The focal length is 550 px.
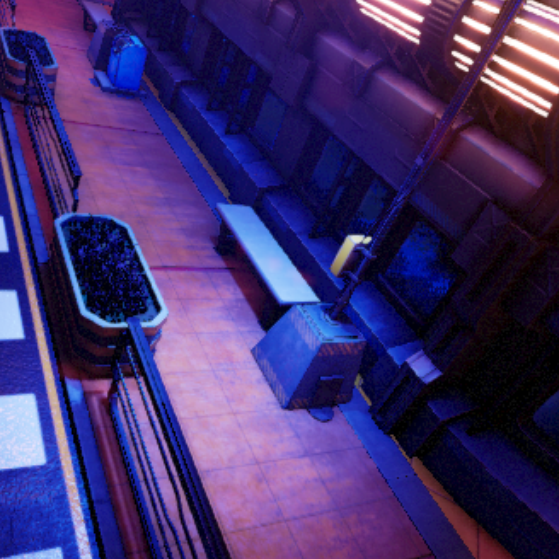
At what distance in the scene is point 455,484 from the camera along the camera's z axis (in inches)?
265

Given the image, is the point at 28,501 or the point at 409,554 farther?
the point at 409,554

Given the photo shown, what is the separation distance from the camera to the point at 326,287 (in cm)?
870

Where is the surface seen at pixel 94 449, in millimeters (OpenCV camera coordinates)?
(-1915, 1752, 5293)

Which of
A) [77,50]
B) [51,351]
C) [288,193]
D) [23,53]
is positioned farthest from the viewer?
[77,50]

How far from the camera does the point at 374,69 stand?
26.2 feet

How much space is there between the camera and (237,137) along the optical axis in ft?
38.7

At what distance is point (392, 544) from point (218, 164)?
27.1ft

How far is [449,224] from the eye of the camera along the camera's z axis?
6898 millimetres

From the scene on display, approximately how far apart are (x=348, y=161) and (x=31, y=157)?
556 cm

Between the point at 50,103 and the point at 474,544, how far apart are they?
858 cm

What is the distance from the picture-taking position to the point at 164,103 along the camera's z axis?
548 inches

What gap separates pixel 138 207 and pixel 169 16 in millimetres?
8731

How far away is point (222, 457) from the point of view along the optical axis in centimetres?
587

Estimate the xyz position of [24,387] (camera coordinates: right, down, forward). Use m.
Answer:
(-2.90, 1.23, 5.76)

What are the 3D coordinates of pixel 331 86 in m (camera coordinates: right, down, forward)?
(0.71, -2.91, 8.75)

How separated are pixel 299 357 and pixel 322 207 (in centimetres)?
312

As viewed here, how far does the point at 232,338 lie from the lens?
24.9 feet

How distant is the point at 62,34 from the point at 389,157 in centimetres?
1240

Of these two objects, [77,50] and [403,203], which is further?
[77,50]

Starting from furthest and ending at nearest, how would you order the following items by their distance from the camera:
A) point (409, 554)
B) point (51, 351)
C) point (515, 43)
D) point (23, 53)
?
point (23, 53)
point (51, 351)
point (409, 554)
point (515, 43)

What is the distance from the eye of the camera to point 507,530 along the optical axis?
21.0 ft

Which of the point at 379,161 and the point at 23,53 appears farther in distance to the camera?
the point at 23,53
